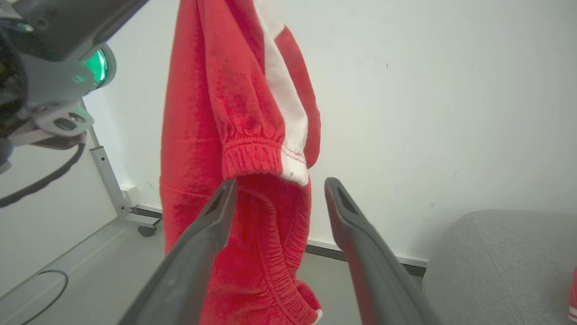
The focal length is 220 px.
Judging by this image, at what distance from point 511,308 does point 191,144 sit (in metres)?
0.39

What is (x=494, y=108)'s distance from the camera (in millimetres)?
421

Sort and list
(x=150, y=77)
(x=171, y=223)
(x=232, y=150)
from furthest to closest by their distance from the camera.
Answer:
(x=150, y=77) > (x=171, y=223) > (x=232, y=150)

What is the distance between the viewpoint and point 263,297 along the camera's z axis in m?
0.15

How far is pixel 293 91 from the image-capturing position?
0.444 ft

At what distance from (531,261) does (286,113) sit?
1.297ft

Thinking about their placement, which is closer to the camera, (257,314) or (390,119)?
(257,314)

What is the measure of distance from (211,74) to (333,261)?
2.317 feet

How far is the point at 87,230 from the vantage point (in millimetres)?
755

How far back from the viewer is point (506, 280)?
0.924 ft

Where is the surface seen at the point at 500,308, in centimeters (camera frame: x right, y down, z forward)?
(26.6, 16.3, 26.4)

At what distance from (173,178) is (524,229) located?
49.0 centimetres

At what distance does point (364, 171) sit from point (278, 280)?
46.7 cm

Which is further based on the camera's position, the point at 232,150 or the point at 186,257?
the point at 232,150

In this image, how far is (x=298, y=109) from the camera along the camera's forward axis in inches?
5.44

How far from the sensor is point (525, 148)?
42.9 cm

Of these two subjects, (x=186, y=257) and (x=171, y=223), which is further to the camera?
(x=171, y=223)

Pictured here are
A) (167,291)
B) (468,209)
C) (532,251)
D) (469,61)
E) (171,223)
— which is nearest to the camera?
(167,291)

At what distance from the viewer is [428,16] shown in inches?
15.73

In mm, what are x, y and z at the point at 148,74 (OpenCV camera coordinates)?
(-433, -323, 667)

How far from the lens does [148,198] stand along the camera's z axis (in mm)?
915

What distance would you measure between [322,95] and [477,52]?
0.987ft

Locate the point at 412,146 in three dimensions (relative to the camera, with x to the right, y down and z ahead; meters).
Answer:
(0.282, -0.075, 0.503)
